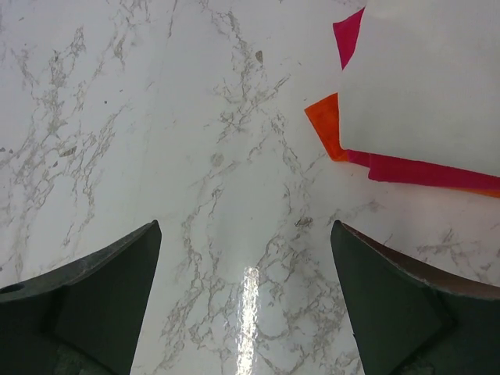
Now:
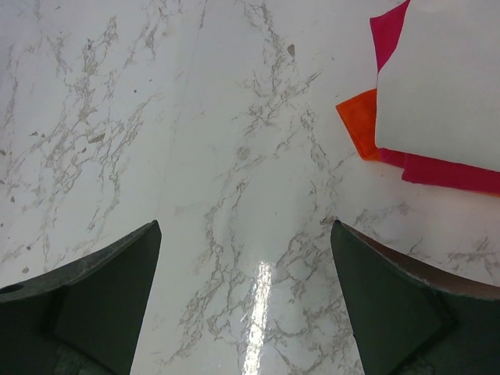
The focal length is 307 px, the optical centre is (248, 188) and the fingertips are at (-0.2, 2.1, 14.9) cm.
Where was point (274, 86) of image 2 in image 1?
[244, 92]
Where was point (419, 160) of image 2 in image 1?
[382, 159]
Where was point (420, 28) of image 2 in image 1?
[374, 33]
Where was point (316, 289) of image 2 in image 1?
[294, 290]
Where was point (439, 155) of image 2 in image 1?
[400, 154]
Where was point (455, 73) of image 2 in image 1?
[408, 75]
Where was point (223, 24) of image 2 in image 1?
[191, 32]
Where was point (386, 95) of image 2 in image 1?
[346, 98]
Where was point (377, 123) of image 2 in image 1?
[340, 125]
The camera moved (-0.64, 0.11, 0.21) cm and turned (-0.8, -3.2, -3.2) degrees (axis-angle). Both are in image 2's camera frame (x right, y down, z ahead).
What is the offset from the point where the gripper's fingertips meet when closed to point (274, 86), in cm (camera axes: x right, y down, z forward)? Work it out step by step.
Same point in image 1: (244, 92)
Lens distortion: small
With the camera's turn undone = (244, 92) rotated by (0.8, 3.2, 3.2) degrees = (267, 88)
Disparity in x = 267 - 274 = -7 px, too small to triangulate
Depth by eye ≈ 27.7 cm
Right of the camera = (x - centre x) × depth / focal length = (274 - 248) × 27.7 / 307 = 2.3 cm
Down from the camera = (y - centre y) × depth / focal length = (86 - 188) × 27.7 / 307 = -9.2 cm
From the fingertips = (right, down, depth) - fingertips = (2.3, -9.2, 27.7) - (-0.2, 2.1, 14.9) = (2.5, -11.3, 12.8) cm
Would the fingertips close on that exact spot? no
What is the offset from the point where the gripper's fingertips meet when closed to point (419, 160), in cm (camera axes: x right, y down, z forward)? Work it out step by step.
Same point in image 1: (382, 159)
Lens distortion: small
With the camera's turn undone = (382, 159) rotated by (0.8, 3.2, 3.2) degrees = (405, 162)
Disparity in x = 405 - 419 = -14 px
Pixels from centre = 405 - 248 = 157 px
Depth = (focal length × move right - pixels from centre × move ahead) / disparity = (307 × (-0.64) - 157 × 0.21) / (-14) = (-196.48 - 32.97) / (-14) = -229.45 / (-14) = 16.4 cm
Right of the camera = (x - centre x) × depth / focal length = (419 - 248) × 16.4 / 307 = 9.1 cm
Down from the camera = (y - centre y) × depth / focal length = (160 - 188) × 16.4 / 307 = -1.5 cm
From the fingertips = (right, down, depth) - fingertips = (9.1, -1.5, 16.4) - (-0.2, 2.1, 14.9) = (9.3, -3.6, 1.5) cm
Would the fingertips close on that exact spot? no
